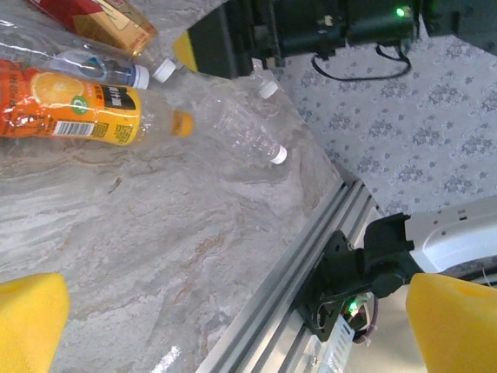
If the robot must leave behind whichever item appears nearer the bottom of the photo, which of the white cap @ x=164, y=70 or the white barcode label @ x=64, y=127 does it take? the white cap
Between saying the white cap @ x=164, y=70 is on the photo's right and saying it is on the photo's left, which is the mistake, the second or the first? the first
If you stood in front of the camera looking at it, would the orange label @ x=43, y=103 be on your left? no
In a camera frame with z pointing forward, is the z-offset from the orange label @ x=43, y=103 to the white cap @ x=164, y=70 negative or positive? positive
If the gripper closed right now aiming at the orange label @ x=43, y=103, on which side of the orange label @ x=43, y=103, from the camera's view, would the gripper close, left or right? right
If someone looks at this photo as it is, which side, right or left, should they search for the white barcode label @ x=64, y=127? left
